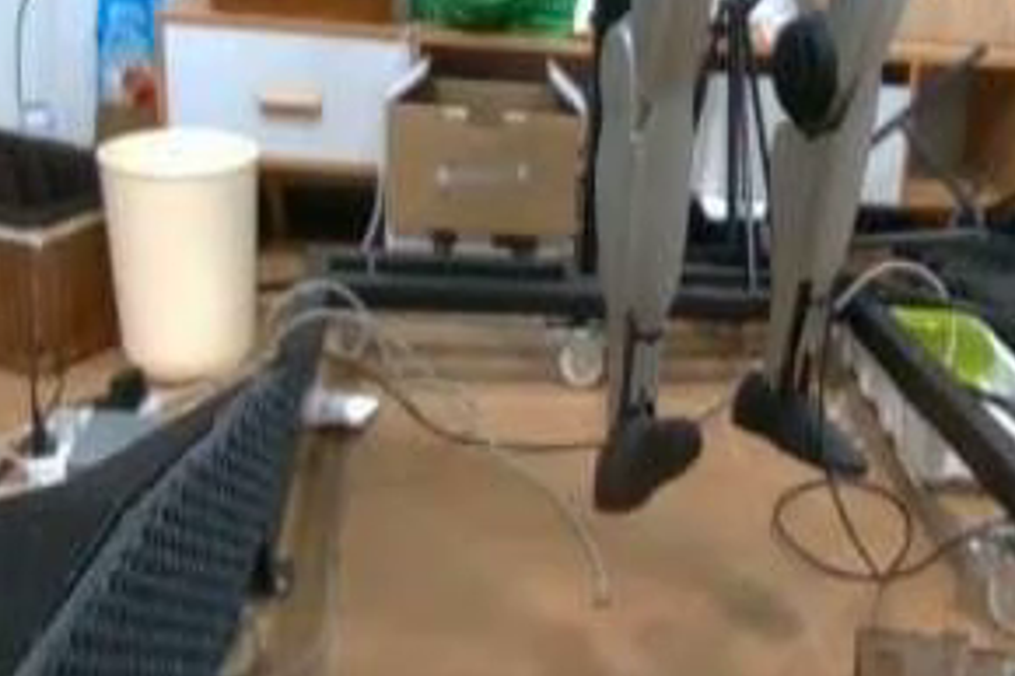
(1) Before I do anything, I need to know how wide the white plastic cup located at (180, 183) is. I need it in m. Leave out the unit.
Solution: 0.217
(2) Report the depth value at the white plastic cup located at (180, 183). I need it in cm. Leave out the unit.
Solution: 176.8
